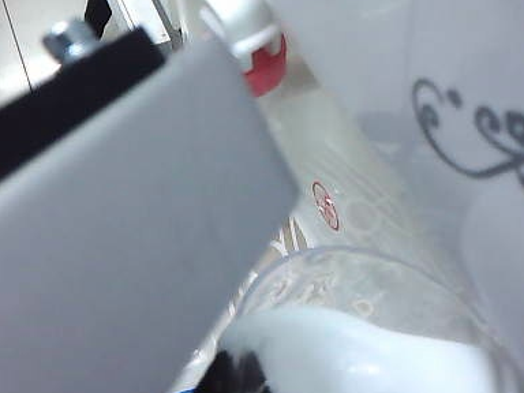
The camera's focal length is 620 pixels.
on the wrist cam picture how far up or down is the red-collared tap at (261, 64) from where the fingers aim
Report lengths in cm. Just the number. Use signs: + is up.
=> 0.6
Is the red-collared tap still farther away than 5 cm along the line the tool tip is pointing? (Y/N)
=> Y
